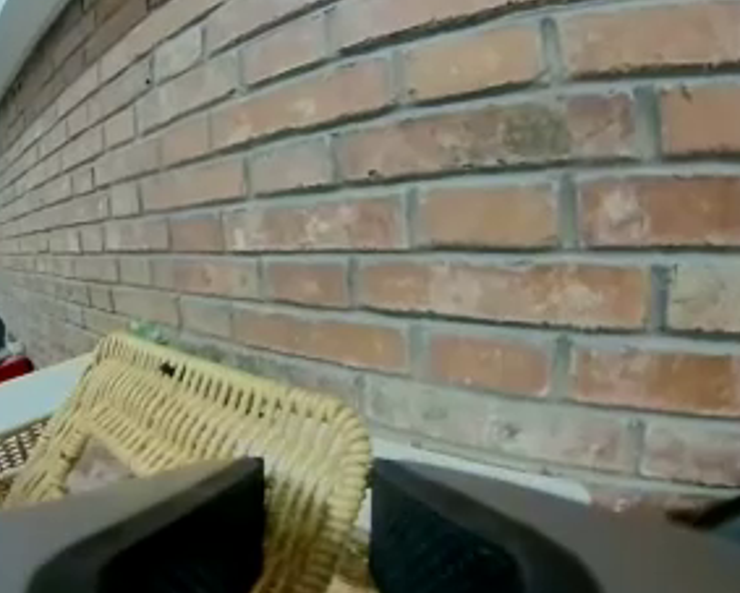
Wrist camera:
I need to know which is nearer the camera, the spot at x=241, y=16 or the spot at x=116, y=150.
Answer: The spot at x=241, y=16
Please report the distance between the lens and the spot at x=477, y=22.
Answer: 0.252 metres
Tell me the distance from the viewpoint to the spot at x=456, y=497.
Answer: 0.087 metres
Find the distance between the spot at x=594, y=56 and the camera.
Answer: 0.223 metres
What's the camera depth reading for the spot at x=40, y=257?
Answer: 0.839 metres
Taking depth into account, what's the distance between the spot at x=194, y=176 and the spot at x=456, y=497?
Answer: 0.465 metres
Estimate depth: the spot at x=194, y=176.
Answer: 0.439 metres
